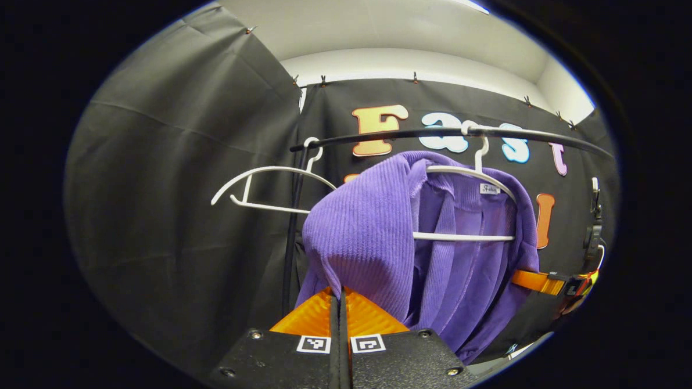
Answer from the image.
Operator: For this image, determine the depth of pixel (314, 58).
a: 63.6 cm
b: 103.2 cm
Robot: b: 103.2 cm
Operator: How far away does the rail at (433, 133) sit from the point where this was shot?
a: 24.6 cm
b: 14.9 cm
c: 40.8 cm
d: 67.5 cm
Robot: a: 24.6 cm
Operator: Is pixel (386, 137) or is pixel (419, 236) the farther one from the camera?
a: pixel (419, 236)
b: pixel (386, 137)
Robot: b: pixel (386, 137)
